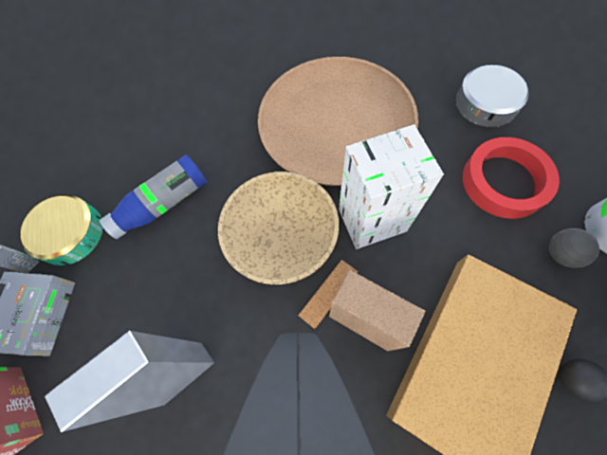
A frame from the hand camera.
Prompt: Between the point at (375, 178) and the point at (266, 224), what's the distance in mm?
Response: 178 millimeters.

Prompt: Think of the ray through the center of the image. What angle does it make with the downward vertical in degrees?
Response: 22 degrees.

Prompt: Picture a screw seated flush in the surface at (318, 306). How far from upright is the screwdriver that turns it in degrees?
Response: 0 degrees.

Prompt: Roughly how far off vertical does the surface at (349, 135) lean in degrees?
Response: 90 degrees.

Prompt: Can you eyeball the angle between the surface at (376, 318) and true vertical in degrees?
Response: 90 degrees.

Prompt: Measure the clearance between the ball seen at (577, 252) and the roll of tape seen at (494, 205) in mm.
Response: 34 millimeters.

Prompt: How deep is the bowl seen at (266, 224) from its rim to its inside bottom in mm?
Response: 35 millimeters.

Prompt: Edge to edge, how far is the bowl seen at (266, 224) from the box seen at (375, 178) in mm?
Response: 11 millimeters.

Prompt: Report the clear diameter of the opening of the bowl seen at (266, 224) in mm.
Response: 131 millimeters.

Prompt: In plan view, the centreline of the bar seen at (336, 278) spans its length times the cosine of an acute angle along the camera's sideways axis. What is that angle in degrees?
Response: 51 degrees.

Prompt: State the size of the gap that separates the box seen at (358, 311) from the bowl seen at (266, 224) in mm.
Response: 33 millimeters.

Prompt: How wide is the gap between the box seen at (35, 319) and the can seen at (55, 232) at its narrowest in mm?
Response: 19 millimeters.

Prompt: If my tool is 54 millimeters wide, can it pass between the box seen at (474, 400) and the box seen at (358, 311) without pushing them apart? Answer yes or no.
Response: No.

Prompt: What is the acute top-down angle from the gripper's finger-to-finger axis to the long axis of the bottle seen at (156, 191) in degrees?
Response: 39 degrees.

